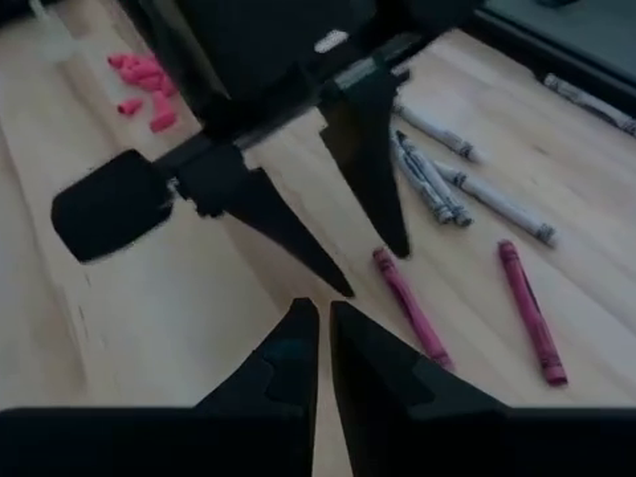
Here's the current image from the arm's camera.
Would nudging the maroon crayon @ <518, 284> a little to the left in the camera's view make the gap between the maroon crayon @ <518, 284> and the gripper smaller or larger?

Smaller.

On a centred gripper, which side is a bumper pad against the white-wrapped crayon @ <481, 191> least needed, left or right?

Left.

